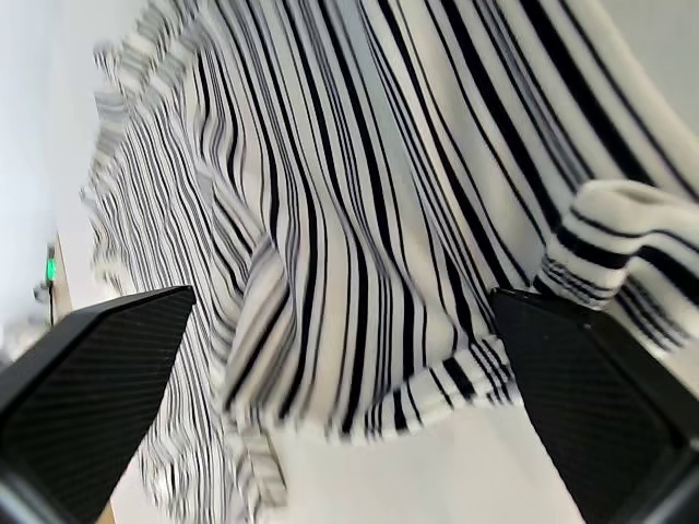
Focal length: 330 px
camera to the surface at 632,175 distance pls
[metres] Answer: Maybe 0.09 m.
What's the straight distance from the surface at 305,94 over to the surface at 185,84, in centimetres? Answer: ~14 cm
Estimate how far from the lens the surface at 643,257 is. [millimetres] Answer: 68 mm or so.
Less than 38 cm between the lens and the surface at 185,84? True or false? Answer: true
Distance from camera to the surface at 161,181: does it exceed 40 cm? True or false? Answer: false
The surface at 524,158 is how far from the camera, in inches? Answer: Roughly 4 in.
